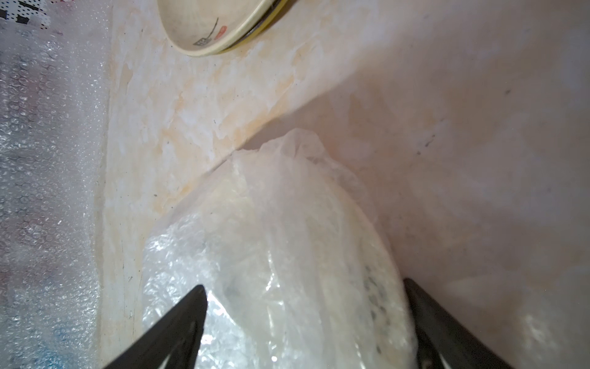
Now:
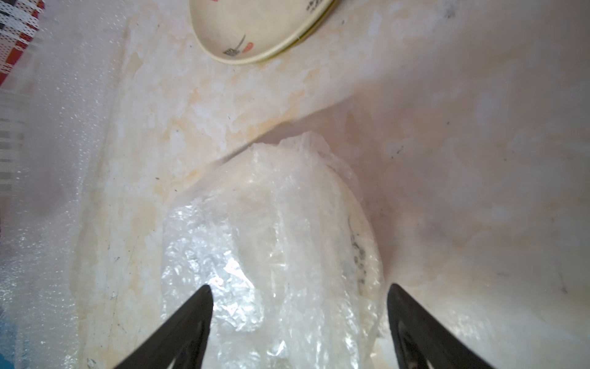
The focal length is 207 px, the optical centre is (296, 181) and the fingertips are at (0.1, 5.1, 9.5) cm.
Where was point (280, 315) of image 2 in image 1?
out of view
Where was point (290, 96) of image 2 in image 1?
[277, 85]
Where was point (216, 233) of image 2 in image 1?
[194, 268]
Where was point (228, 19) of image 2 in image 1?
[195, 3]
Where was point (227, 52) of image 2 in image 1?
[198, 42]
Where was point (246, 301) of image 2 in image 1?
[236, 351]
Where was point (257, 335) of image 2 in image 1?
out of view
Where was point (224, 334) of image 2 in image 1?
out of view
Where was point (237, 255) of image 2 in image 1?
[220, 295]
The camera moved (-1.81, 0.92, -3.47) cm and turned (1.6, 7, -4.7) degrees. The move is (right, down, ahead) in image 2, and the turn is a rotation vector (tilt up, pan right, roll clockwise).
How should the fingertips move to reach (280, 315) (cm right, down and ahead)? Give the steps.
Same point in image 1: out of view, so can't triangulate
Depth by eye ~ 12.8 cm
Right of the camera ~ -1.0 cm
Down from the camera ~ 7.8 cm
Offset = (right, down, depth) - fingertips = (-1.0, 7.8, 12.8) - (0.1, 5.1, 9.5) = (-1.1, 2.7, 3.3) cm
Would closing now pinch that exact spot? no
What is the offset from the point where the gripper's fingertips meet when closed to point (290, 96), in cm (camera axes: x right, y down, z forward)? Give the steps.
Same point in image 1: (277, 85)
Lens distortion: small
Corrected for the turn = (277, 85) rotated by (-1.6, -7, 4.7) degrees = (259, 88)
Disparity in x = 259 - 290 = -31 px
Pixels from centre = 259 - 296 = -37 px
Depth = (focal length * move right - pixels from centre * move ahead) / disparity = (207 * (-1.81) - (-37) * (-3.47)) / (-31) = (-374.67 - 128.39) / (-31) = -503.06 / (-31) = 16.2 cm
Right of the camera ~ -0.5 cm
Down from the camera ~ -6.2 cm
Offset = (right, down, depth) - fingertips = (-0.5, -6.2, 16.2) - (0.1, 5.1, 9.5) = (-0.6, -11.3, 6.7) cm
Would closing now pinch that exact spot? no
